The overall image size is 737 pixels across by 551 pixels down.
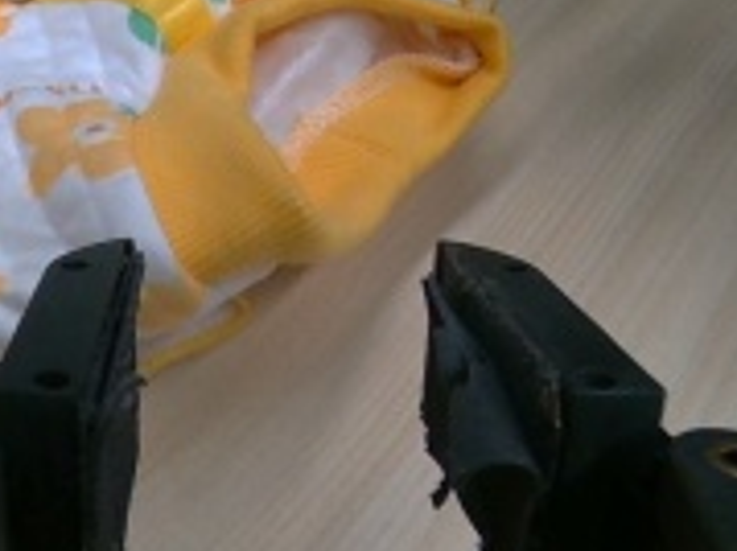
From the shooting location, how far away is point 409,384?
194mm

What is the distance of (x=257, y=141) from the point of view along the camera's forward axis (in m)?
0.15

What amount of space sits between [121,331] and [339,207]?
0.315 ft

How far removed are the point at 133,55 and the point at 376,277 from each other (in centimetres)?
7.4

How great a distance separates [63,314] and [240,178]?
0.07 m

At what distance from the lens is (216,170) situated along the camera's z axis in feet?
0.48

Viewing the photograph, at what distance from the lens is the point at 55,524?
0.07 metres

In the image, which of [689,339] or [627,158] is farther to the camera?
[627,158]

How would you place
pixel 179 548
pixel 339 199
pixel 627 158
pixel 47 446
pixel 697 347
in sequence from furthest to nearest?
pixel 627 158, pixel 697 347, pixel 339 199, pixel 179 548, pixel 47 446

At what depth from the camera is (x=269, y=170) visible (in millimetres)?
147

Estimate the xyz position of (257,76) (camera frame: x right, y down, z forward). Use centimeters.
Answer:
(-2.5, -4.4, 19.5)

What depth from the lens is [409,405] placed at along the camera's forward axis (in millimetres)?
191

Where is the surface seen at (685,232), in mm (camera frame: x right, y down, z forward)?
(80, -11, 248)

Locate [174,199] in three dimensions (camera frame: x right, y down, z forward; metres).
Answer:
(-0.032, -0.013, 0.145)

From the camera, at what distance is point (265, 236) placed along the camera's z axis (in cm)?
14.7

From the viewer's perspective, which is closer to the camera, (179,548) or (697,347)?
(179,548)

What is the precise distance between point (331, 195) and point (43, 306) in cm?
10.4

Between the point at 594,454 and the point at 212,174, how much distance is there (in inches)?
3.46

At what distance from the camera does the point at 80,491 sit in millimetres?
72

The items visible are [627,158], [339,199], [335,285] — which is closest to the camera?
[339,199]

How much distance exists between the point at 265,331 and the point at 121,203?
5.6 cm

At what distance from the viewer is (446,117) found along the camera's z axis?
0.21 meters
